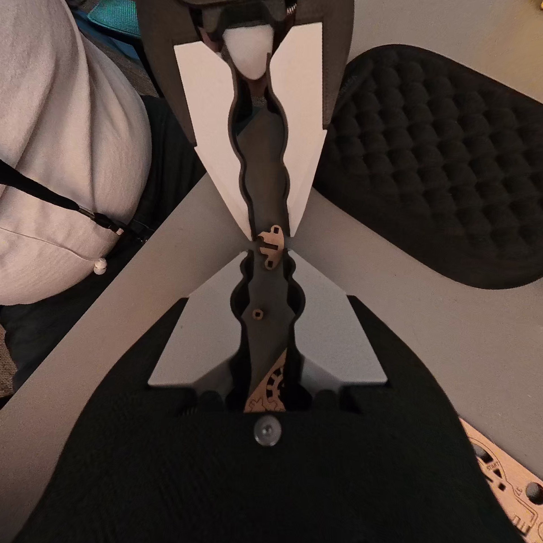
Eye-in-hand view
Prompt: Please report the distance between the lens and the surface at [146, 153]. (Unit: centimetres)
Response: 28.3 cm

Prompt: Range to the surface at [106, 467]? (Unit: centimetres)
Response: 4.5 cm

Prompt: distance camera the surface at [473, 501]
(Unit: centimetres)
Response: 4.4 cm

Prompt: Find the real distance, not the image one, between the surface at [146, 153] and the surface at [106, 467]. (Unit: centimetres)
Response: 32.4 cm

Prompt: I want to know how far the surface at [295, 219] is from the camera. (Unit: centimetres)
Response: 14.6 cm

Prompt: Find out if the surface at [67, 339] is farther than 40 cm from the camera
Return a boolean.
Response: false

